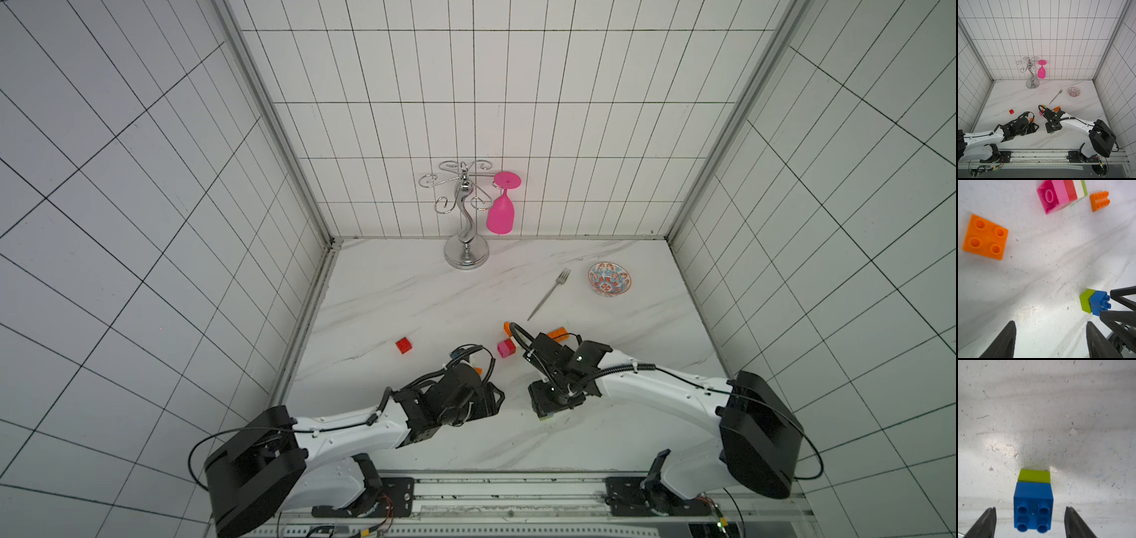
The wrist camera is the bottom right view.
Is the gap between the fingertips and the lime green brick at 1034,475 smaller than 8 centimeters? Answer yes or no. Yes.
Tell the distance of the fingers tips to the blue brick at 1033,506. 0.006 meters.
